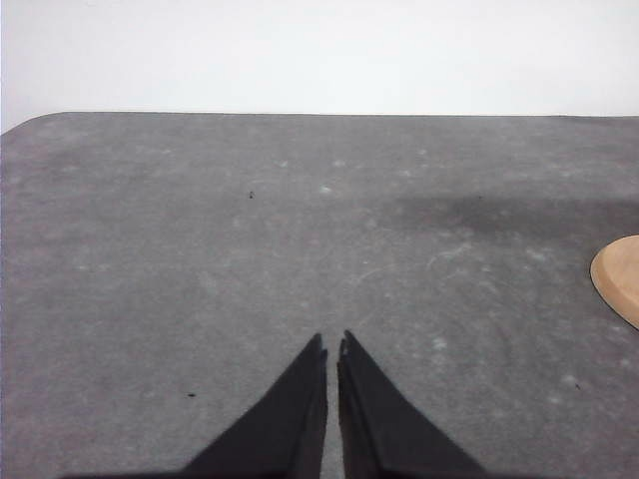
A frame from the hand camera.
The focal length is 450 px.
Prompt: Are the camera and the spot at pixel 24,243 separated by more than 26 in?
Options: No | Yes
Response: No

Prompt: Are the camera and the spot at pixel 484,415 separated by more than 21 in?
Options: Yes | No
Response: No

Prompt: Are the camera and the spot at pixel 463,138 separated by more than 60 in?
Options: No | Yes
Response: No

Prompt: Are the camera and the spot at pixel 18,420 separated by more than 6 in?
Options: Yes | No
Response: Yes

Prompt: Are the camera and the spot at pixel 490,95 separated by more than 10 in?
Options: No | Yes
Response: Yes

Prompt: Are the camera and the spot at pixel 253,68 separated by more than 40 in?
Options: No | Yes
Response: No

